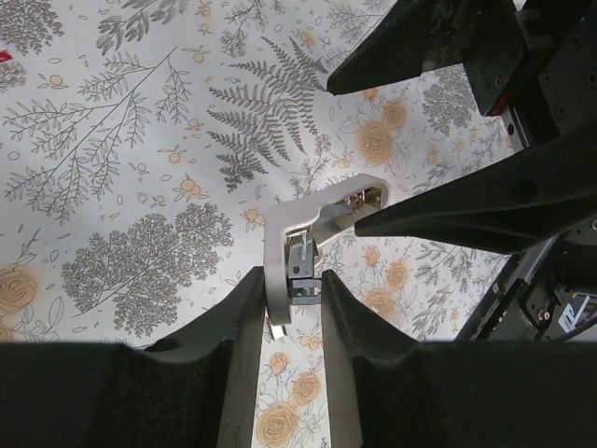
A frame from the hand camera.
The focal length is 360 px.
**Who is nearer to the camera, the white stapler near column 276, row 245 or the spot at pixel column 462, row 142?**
The white stapler near column 276, row 245

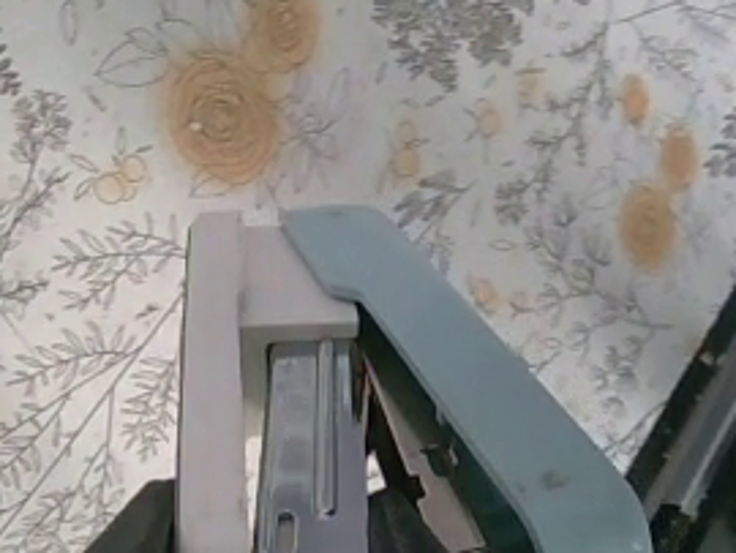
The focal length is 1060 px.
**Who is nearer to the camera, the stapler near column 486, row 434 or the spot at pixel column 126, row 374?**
The stapler near column 486, row 434

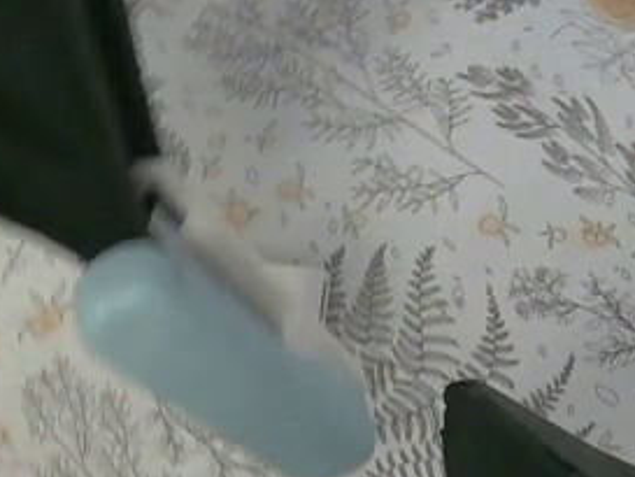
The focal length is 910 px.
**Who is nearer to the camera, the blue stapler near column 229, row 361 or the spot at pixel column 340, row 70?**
The blue stapler near column 229, row 361

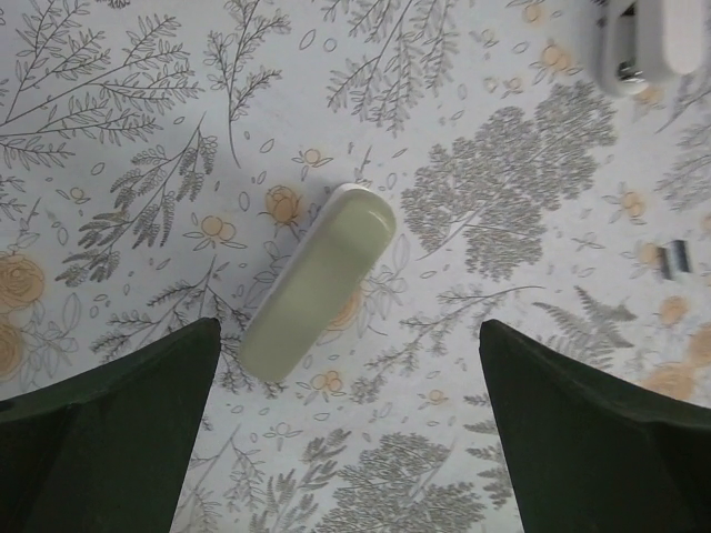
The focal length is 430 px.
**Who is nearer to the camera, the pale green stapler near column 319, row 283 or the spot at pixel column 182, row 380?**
The spot at pixel column 182, row 380

